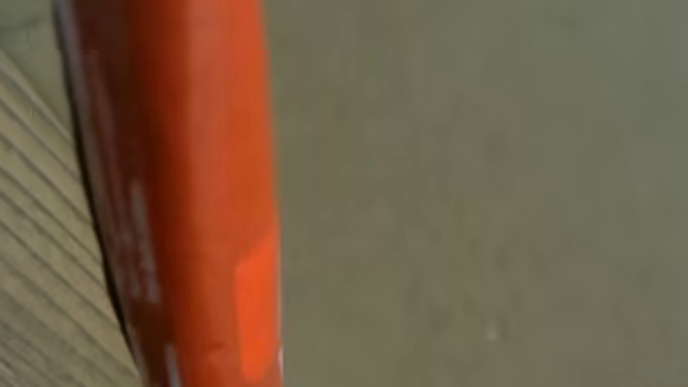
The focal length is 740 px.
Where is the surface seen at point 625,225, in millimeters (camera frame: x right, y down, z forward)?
(90, 10, 253)

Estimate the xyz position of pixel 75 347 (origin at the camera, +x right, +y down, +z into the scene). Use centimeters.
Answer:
(-8.3, 4.8, 22.0)

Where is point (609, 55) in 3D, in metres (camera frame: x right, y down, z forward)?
(0.070, -0.037, 0.207)

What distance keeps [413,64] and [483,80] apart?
0.067ft

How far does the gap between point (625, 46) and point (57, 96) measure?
16.7 centimetres

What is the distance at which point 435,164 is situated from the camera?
0.24 meters

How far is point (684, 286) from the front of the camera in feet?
0.89

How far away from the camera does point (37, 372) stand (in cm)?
20.4

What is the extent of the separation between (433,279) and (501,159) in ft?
0.21

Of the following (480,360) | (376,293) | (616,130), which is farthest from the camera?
(480,360)

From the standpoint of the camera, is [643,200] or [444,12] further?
[643,200]

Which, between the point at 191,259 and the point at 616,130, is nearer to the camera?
the point at 191,259

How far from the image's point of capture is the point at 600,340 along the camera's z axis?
0.980 ft

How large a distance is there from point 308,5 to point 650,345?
0.19 m

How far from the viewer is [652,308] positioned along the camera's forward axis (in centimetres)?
28.1

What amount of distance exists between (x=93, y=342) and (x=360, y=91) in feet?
0.38

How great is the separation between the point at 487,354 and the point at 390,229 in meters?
0.08

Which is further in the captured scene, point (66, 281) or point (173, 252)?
point (66, 281)

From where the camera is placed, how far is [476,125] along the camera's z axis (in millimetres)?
230

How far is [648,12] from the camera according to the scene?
0.20m

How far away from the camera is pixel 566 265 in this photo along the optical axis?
27.0cm

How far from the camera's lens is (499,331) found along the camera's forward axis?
0.993 ft

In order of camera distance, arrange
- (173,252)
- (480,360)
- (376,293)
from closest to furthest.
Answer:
1. (173,252)
2. (376,293)
3. (480,360)
